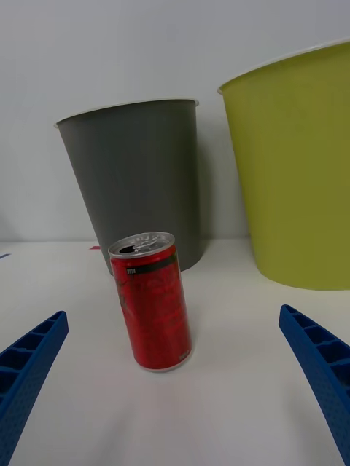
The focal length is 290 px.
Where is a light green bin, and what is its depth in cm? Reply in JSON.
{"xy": [295, 168], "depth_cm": 27.0}
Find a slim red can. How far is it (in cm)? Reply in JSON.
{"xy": [153, 300], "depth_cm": 20.9}
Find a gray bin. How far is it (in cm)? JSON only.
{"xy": [134, 178], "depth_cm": 35.3}
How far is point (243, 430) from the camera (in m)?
0.174
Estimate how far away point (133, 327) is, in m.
0.221
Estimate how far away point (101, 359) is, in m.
0.259
